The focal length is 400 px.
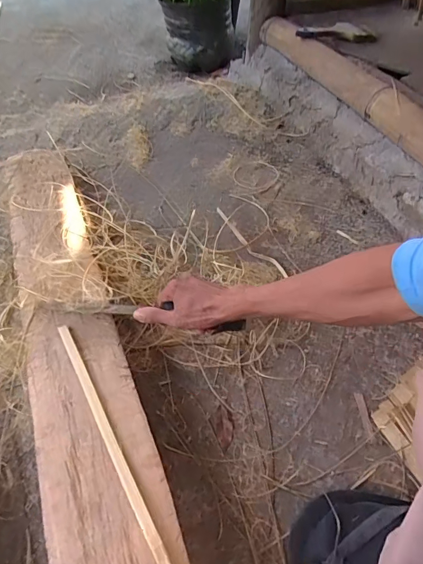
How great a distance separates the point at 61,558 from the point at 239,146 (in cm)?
88.3

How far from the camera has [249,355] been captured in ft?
2.132

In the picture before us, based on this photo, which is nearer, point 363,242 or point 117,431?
point 117,431

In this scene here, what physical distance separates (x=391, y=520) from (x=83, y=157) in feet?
2.963

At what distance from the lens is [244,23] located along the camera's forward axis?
1.473 metres

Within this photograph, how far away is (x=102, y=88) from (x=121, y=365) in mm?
1054

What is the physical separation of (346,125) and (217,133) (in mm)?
339

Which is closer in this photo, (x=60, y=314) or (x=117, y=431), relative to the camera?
(x=117, y=431)

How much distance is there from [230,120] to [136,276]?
0.618 metres

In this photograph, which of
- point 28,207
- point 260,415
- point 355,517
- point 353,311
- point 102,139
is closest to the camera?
point 353,311

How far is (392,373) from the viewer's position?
0.633m

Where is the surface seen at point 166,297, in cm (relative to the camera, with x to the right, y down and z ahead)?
(-6.3, 2.1, 58.2)

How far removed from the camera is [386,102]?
0.795m

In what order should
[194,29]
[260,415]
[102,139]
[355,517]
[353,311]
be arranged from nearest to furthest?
1. [353,311]
2. [355,517]
3. [260,415]
4. [102,139]
5. [194,29]

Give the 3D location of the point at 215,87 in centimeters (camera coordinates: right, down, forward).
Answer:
(1.2, -57.7, 116.7)

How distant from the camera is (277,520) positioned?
0.516 metres

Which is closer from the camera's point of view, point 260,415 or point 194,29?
point 260,415

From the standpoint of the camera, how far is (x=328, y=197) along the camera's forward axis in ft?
2.954

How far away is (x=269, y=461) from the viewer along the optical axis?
21.83 inches

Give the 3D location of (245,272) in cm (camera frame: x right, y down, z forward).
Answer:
(6.6, -1.8, 76.1)

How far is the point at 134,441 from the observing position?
0.488 m

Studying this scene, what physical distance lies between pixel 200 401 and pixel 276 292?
0.241m

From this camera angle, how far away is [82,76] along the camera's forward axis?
1316mm
